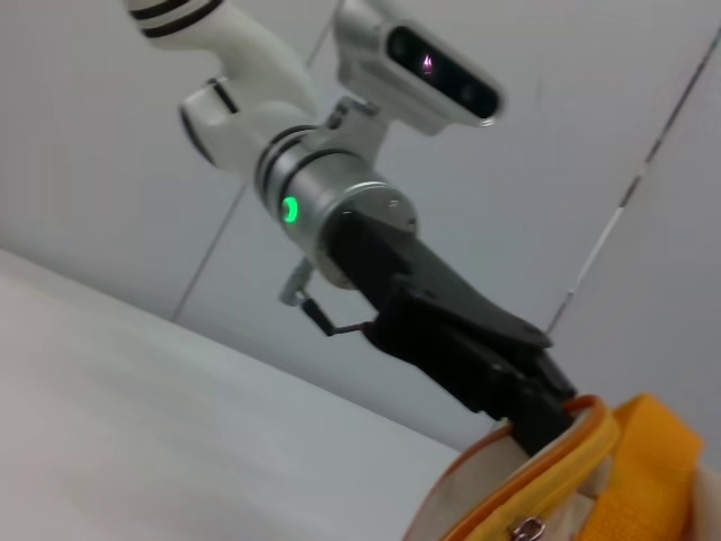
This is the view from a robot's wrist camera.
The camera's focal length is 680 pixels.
Comparing the surface at (432, 213) with the surface at (384, 460), the object at greater depth is the surface at (432, 213).
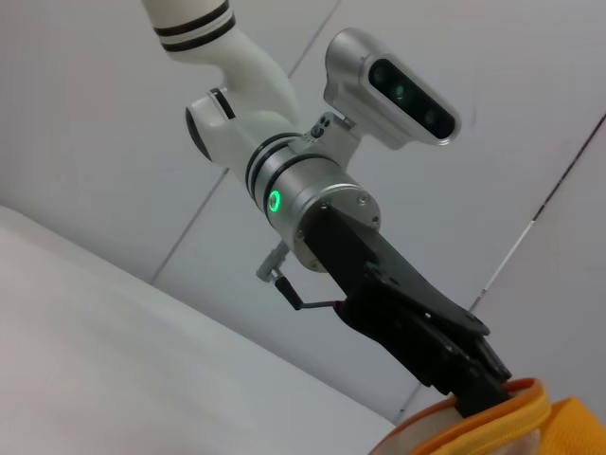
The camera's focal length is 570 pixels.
Comparing the surface at (16, 171) with the surface at (276, 435), the object at greater depth is the surface at (16, 171).
